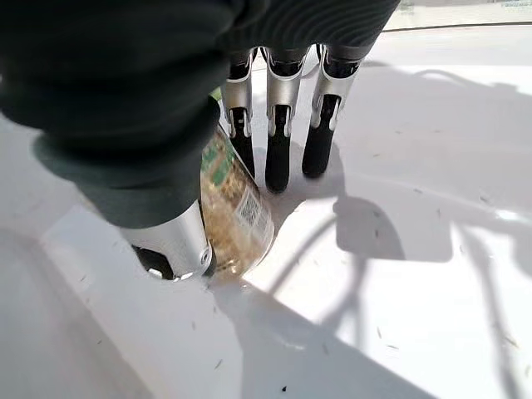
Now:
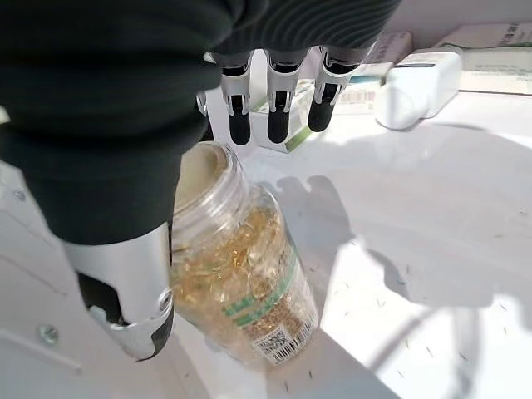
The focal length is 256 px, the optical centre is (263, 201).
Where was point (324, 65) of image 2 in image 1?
on the gripper
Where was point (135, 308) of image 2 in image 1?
on the gripper
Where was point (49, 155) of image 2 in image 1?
on the gripper
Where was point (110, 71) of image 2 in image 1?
on the gripper
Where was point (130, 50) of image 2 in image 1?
on the gripper
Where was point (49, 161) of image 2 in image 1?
on the gripper
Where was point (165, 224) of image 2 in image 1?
on the gripper
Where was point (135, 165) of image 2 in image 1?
on the gripper
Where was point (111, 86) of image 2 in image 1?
on the gripper
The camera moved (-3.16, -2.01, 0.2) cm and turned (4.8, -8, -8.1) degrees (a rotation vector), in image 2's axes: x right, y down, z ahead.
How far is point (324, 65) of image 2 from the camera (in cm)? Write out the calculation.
Match in image 1: it moves with the camera, so can't triangulate
Estimated depth ≈ 10.3 cm
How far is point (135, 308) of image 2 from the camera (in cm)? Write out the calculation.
Match in image 1: it moves with the camera, so can't triangulate
Estimated depth ≈ 6.6 cm
